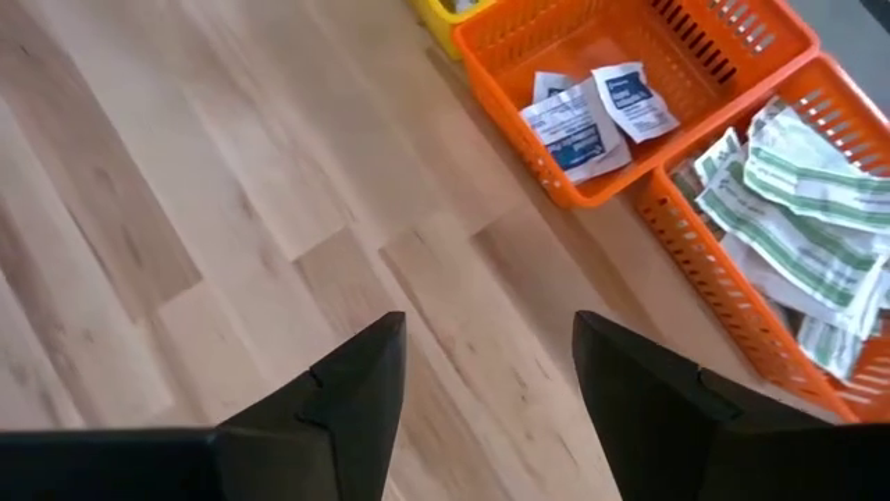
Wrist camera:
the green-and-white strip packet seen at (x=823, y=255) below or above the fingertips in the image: above
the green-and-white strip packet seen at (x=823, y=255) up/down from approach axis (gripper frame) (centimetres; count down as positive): 2
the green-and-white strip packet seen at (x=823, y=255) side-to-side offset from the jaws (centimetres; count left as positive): -17
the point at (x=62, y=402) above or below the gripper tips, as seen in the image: below
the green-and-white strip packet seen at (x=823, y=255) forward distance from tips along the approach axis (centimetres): 10
